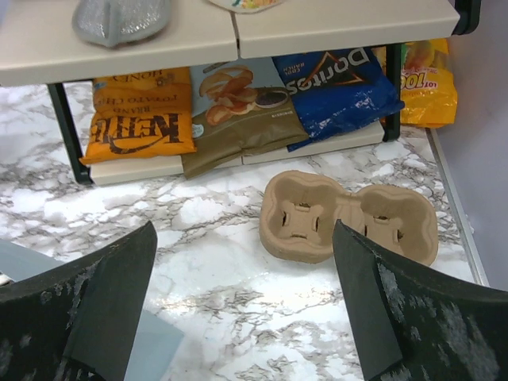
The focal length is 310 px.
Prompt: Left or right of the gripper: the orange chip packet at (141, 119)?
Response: left

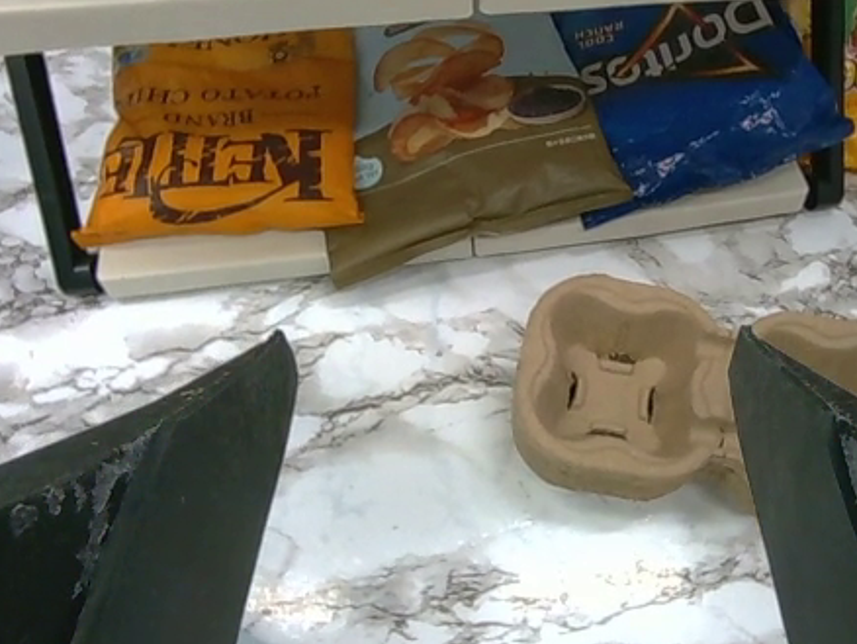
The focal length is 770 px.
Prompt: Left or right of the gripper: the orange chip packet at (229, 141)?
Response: left

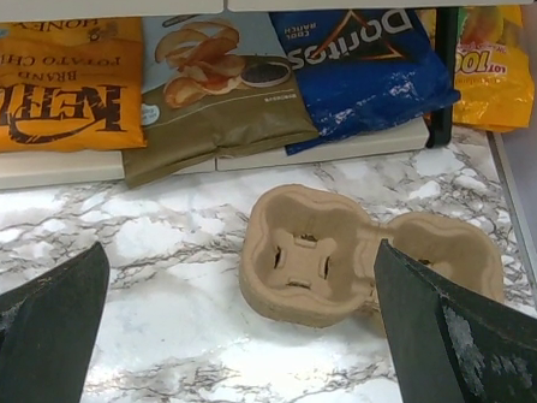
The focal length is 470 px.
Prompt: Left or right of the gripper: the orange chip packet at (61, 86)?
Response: left

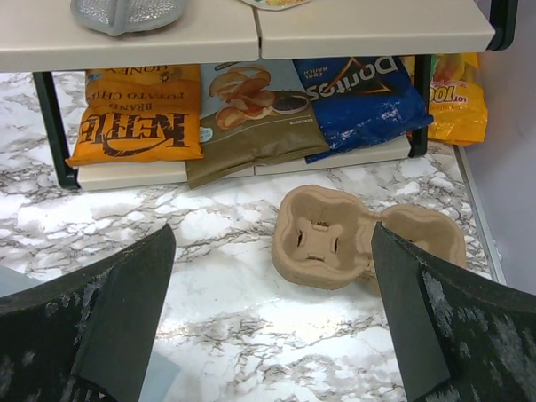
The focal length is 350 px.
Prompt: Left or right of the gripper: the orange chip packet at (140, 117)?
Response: left

